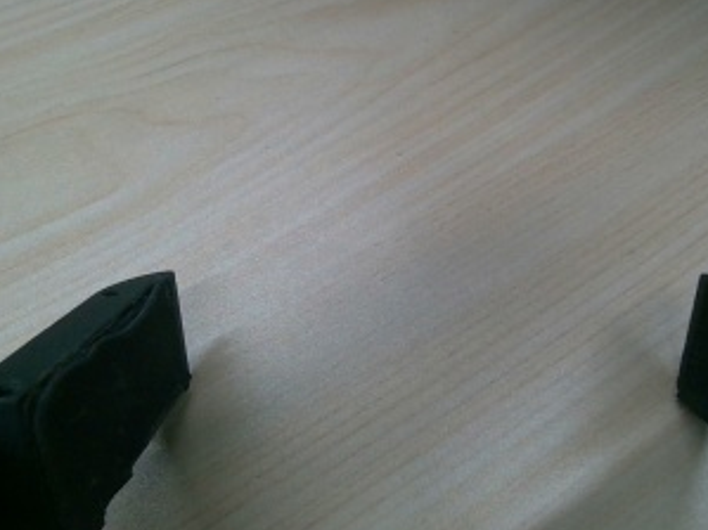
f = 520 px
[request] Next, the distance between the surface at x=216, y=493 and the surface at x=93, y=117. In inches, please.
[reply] 3.8 inches
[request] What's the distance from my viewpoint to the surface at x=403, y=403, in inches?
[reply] 3.7 inches
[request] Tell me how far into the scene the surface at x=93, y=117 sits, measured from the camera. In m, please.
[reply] 0.132 metres
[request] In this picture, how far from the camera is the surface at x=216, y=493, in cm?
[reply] 9.1 centimetres
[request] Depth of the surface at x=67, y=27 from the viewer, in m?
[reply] 0.147 metres
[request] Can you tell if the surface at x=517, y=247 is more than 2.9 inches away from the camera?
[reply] yes
